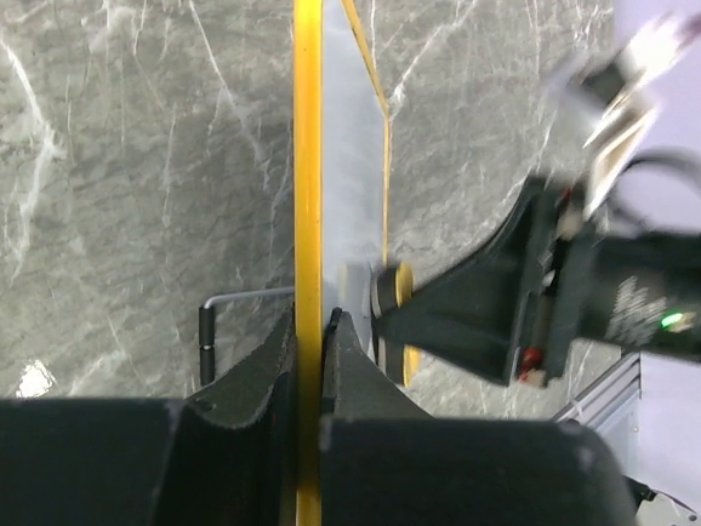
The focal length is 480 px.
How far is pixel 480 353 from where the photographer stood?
0.245 m

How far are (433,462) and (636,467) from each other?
3.168 ft

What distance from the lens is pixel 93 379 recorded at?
0.290 metres

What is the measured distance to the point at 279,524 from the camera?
76 millimetres

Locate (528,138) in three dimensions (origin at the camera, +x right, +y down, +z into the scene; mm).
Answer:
(191, -134, 515)

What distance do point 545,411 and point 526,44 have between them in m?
0.441

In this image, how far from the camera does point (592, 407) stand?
0.686 metres

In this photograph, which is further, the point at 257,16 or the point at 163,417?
the point at 257,16

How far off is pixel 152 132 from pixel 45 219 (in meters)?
0.080

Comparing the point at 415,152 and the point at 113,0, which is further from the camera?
the point at 415,152

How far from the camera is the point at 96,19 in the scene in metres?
0.265

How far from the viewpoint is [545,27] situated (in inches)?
19.91

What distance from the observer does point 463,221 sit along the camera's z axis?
1.544 feet

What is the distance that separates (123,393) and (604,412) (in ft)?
2.233

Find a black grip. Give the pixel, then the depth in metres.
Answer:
(209, 331), 0.322 metres

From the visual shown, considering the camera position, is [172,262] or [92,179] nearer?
[92,179]

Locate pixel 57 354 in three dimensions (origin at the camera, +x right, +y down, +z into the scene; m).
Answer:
(-0.175, 0.055, 0.276)

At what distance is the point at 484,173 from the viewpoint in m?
0.480
